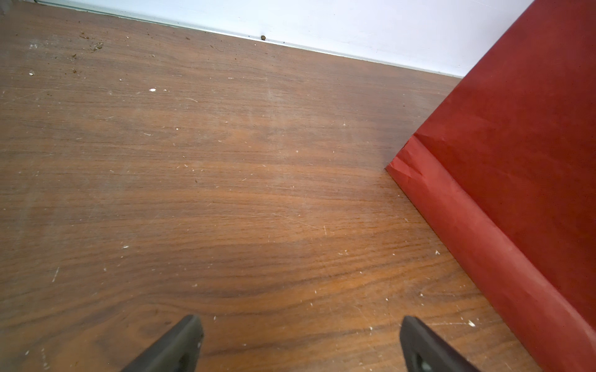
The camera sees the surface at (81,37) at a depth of 24.8 centimeters.
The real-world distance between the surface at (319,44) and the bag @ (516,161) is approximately 35.9 centimeters.
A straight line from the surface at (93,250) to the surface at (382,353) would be 22.6 centimeters long.
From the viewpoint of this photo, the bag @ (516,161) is 15.4 centimeters away.
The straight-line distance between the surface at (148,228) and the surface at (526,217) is 29.3 centimeters.
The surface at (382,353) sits 16.1 centimeters from the camera.
